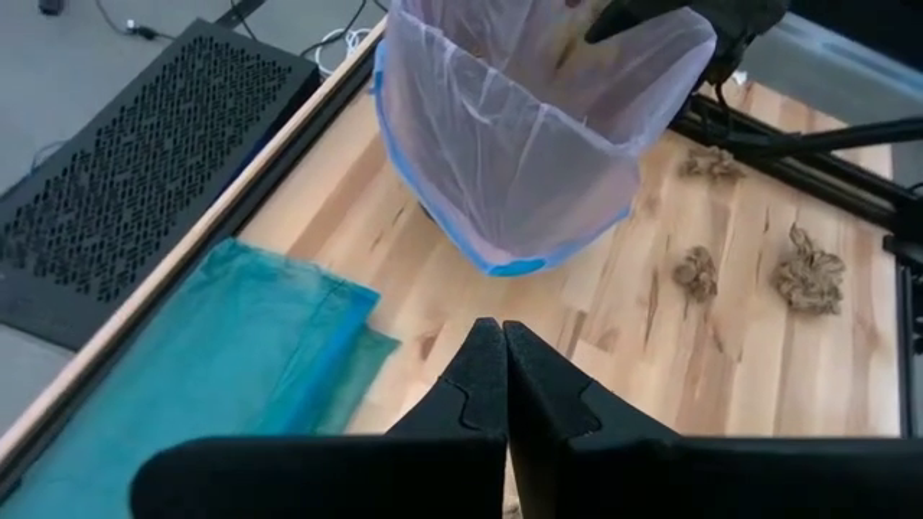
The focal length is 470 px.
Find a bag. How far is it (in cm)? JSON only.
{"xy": [524, 113], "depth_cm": 30.9}
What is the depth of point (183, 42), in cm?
84.0
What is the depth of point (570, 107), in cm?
46.1
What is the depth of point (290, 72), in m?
0.847
